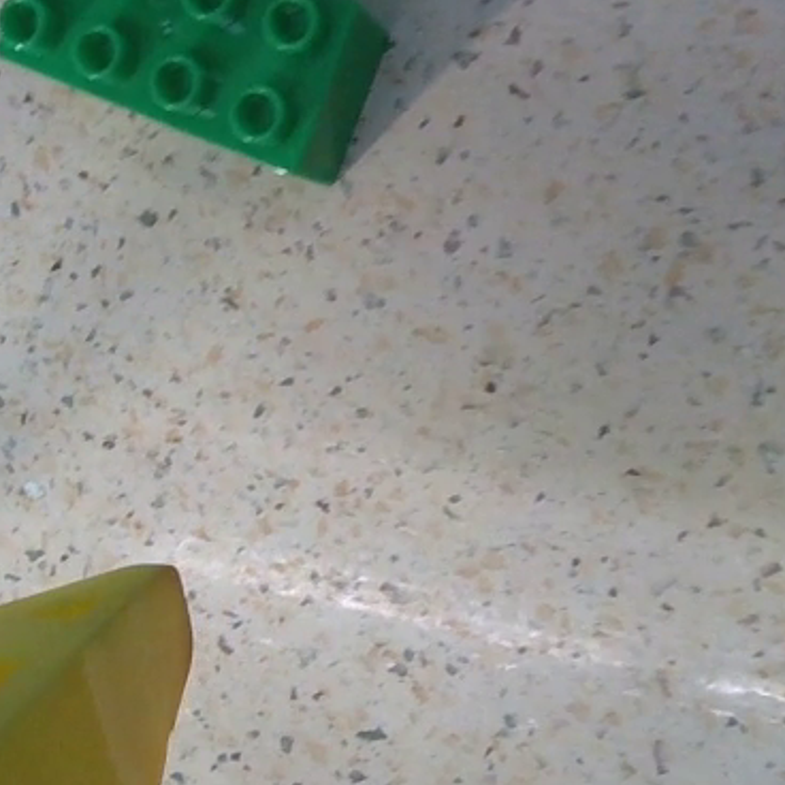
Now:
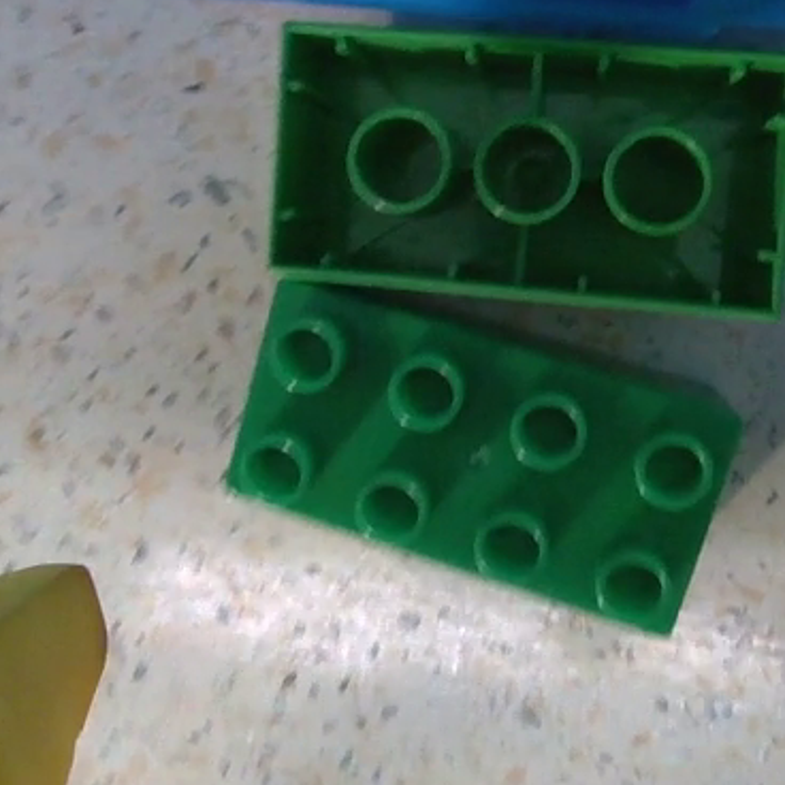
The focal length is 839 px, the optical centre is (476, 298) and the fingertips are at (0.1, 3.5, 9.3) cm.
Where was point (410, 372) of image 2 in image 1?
out of view
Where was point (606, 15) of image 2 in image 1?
out of view
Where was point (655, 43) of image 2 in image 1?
out of view
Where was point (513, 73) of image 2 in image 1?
out of view
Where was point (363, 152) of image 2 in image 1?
out of view
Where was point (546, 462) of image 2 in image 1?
[202, 14]
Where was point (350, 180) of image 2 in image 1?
out of view
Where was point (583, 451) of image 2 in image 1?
[230, 6]
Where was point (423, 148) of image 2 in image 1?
out of view
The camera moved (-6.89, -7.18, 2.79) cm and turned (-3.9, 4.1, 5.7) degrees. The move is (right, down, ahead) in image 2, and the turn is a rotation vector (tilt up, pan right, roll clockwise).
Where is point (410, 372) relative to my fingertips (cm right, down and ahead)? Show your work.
In image 1: out of view, so can't triangulate
Depth by eye ≈ 10.7 cm
Right of the camera = (x − centre x) × depth / focal length = (410 − 476) × 10.7 / 839 = -0.8 cm
Down from the camera = (y − centre y) × depth / focal length = (372 − 298) × 10.7 / 839 = 0.9 cm
Offset = (right, down, depth) − fingertips = (-0.8, 0.9, 10.7) − (0.1, 3.5, 9.3) = (-0.9, -2.6, 1.4) cm
Between the fingers? no
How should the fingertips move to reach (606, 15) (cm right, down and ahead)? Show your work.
In image 1: out of view, so can't triangulate
Depth by eye ≈ 9.7 cm
Right of the camera = (x − centre x) × depth / focal length = (606 − 476) × 9.7 / 839 = 1.5 cm
Down from the camera = (y − centre y) × depth / focal length = (15 − 298) × 9.7 / 839 = -3.3 cm
Offset = (right, down, depth) − fingertips = (1.5, -3.3, 9.7) − (0.1, 3.5, 9.3) = (1.4, -6.8, 0.4) cm
Between the fingers? no
